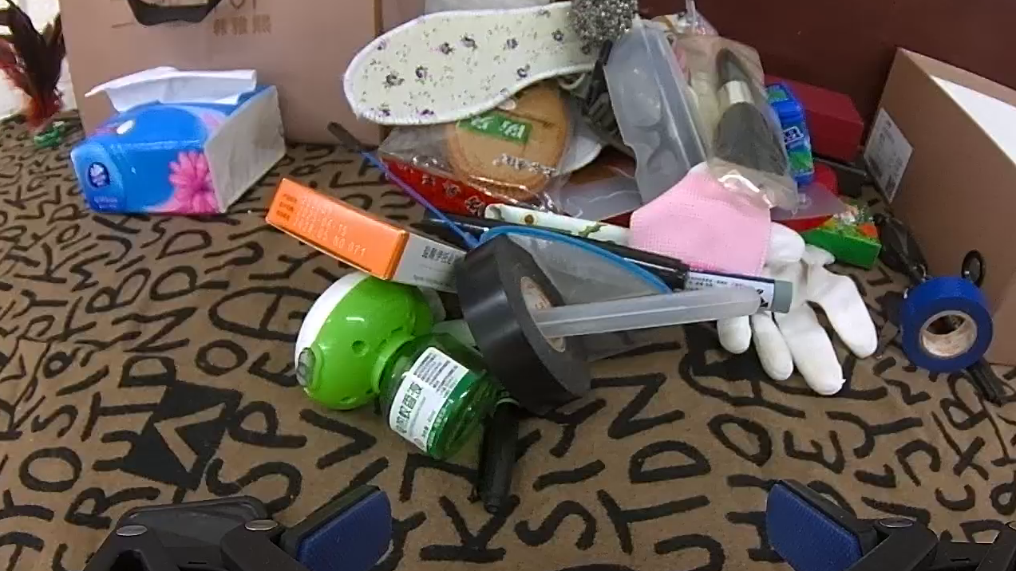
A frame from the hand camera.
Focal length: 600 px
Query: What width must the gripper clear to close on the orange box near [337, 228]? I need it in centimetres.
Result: Approximately 2.0 centimetres
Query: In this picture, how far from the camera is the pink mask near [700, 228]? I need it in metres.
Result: Approximately 0.295 metres
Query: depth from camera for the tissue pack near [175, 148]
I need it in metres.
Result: Approximately 0.296 metres
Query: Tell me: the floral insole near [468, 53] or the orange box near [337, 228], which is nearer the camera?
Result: The orange box
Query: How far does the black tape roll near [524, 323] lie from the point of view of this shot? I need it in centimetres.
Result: Approximately 22.4 centimetres
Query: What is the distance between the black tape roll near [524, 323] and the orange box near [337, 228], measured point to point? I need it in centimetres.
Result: Approximately 8.0 centimetres
